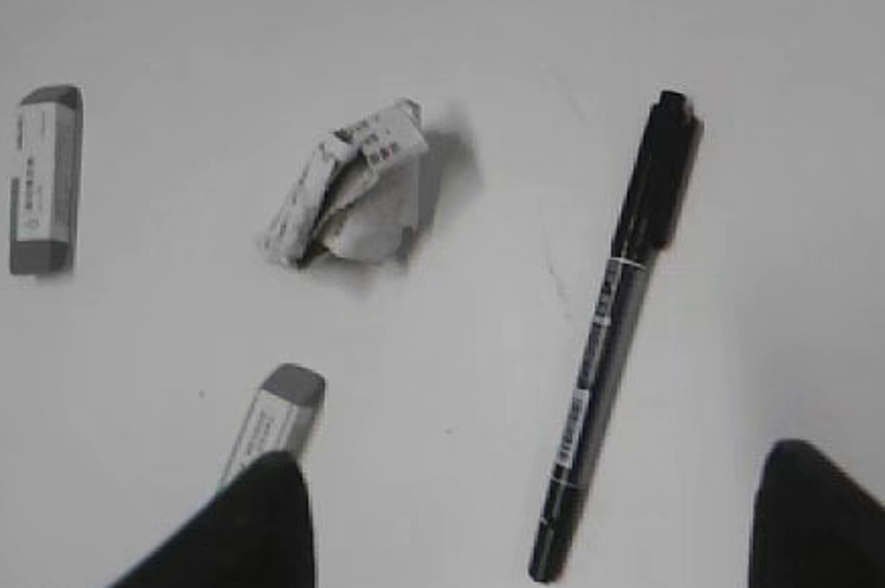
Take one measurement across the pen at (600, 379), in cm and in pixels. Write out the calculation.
Real size ≈ 13.9 cm
Edges: (542, 583), (682, 96)
Apparent size = √((682 − 542)² + (583 − 96)²) = 507 px
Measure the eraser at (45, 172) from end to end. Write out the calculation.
Real size ≈ 6.3 cm
Edges: (41, 275), (49, 87)
Apparent size = √((49 − 41)² + (275 − 87)²) = 188 px
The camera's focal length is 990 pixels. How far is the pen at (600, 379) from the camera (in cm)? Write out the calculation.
Depth = focal length × real size / apparent size = 990 × 13.9 / 507 = 27.1 cm
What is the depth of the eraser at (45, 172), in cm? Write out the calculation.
Depth = focal length × real size / apparent size = 990 × 6.3 / 188 = 33.2 cm
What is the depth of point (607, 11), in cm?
29.3
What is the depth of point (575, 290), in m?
0.284
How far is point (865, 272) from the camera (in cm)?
26.5
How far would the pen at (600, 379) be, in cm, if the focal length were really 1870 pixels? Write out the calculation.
Depth = focal length × real size / apparent size = 1870 × 13.9 / 507 = 51.3 cm
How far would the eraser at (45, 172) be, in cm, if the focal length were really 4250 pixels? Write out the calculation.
Depth = focal length × real size / apparent size = 4250 × 6.3 / 188 = 142.4 cm
